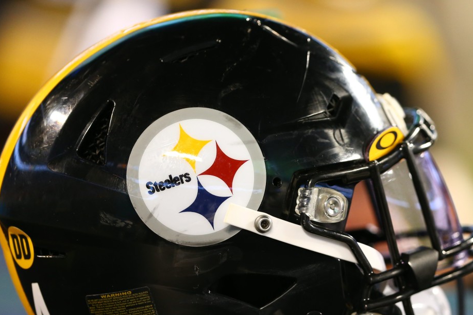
Measure how far the white decal circle @ (x=194, y=175) and the football helmet @ (x=230, y=210) are from each other. I need it in cm.
3.1 cm.
Could you check if the white decal circle @ (x=194, y=175) is closer to the camera than 25 cm? (Y/N)
N.
Find the difference in distance from the camera, the clear visor @ (x=407, y=209) versus the football helmet @ (x=230, y=210). I need it in cm.
9.4 cm.
From where this photo was taken, how far away is the facemask bar @ (x=406, y=261)? I need it in cm.
58.1 cm.
What distance is the facemask clip @ (x=321, y=204) from the camera at? I need it in cm.
55.8 cm.
camera to the white chin strap @ (x=298, y=235) distance pls
I need it in cm.
55.7 cm.
